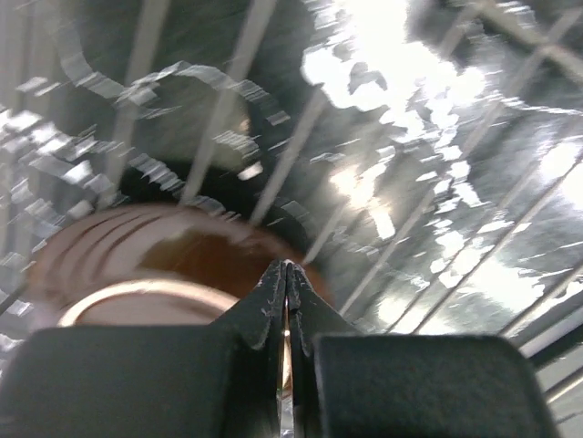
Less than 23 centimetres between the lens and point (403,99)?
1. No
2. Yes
2.
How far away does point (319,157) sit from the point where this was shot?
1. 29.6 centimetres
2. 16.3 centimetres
2.
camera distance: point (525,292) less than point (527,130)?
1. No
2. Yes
1.
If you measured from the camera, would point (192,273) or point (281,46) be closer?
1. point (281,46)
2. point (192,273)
1.
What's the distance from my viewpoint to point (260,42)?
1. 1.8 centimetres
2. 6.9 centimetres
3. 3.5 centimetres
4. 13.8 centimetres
4.
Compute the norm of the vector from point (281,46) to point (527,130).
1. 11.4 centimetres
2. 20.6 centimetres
1.
